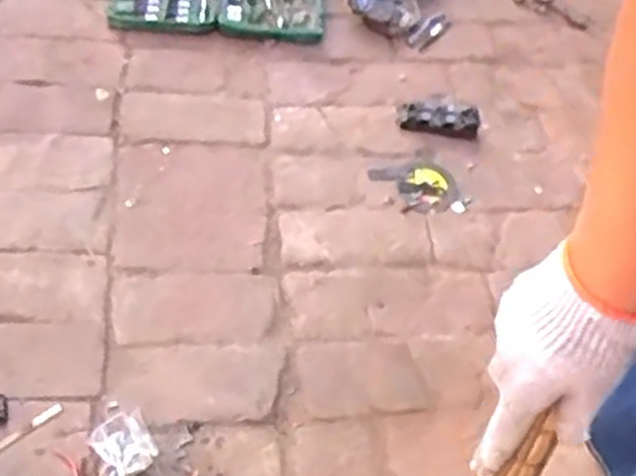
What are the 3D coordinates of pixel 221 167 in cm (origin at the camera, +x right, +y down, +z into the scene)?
(-15.0, -11.0, 132.0)

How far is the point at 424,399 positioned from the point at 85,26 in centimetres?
89.4

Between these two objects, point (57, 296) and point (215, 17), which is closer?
point (57, 296)

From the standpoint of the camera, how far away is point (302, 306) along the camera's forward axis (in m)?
1.182

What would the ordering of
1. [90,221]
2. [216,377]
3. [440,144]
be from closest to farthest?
[216,377] < [90,221] < [440,144]

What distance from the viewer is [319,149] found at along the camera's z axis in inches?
53.59

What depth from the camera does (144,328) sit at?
44.11 inches

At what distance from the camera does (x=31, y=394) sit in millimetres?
1050

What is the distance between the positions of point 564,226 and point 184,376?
63.9 centimetres

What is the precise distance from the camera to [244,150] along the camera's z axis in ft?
4.425

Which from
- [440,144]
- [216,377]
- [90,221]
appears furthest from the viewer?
[440,144]

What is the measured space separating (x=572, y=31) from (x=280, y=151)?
65.3 centimetres

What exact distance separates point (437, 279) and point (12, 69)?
0.788 metres

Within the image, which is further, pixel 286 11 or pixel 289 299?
pixel 286 11

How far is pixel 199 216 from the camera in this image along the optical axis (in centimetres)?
126.1

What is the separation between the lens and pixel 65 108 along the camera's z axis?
137.2 centimetres

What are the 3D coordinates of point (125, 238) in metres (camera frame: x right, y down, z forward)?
(-0.278, 0.001, 1.219)

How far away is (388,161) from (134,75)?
1.483 ft

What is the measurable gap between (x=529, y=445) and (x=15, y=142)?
1.002 m

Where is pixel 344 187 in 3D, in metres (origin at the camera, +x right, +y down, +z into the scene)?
(0.041, -0.079, 1.328)

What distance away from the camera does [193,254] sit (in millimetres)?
1217

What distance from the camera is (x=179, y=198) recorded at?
1.274 metres
